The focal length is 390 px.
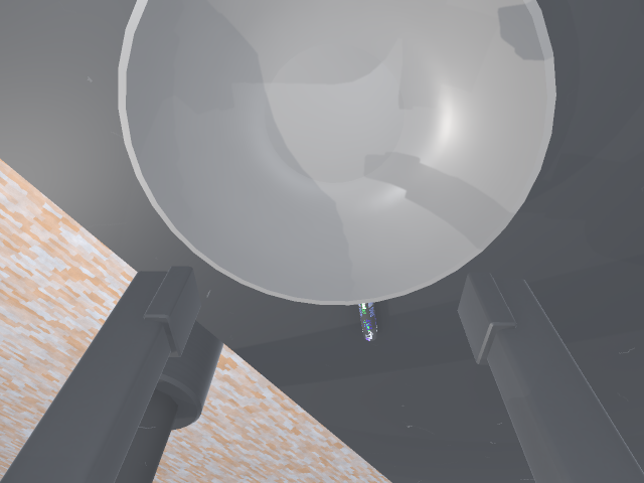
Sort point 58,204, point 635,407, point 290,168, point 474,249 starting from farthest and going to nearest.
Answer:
point 635,407, point 58,204, point 290,168, point 474,249

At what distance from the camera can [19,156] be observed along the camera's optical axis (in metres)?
0.221

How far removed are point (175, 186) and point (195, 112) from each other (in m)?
0.036

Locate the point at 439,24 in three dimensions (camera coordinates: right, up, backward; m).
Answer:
(0.048, 0.088, -0.158)

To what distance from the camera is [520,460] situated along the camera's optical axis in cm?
38.9

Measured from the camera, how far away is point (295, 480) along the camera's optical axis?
2468mm

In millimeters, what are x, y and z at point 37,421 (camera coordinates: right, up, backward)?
(-1610, -1017, -2209)

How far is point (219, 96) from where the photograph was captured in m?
0.184

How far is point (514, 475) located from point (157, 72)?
1.581 ft

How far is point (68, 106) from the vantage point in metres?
0.203

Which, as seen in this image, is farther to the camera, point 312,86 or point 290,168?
point 290,168

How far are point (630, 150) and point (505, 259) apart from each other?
0.085 m

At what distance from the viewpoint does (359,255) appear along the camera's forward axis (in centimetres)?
21.8

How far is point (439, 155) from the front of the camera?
0.196 meters

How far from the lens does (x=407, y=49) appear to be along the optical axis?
173mm

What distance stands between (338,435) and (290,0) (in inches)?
14.31

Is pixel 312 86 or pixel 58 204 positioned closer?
pixel 312 86
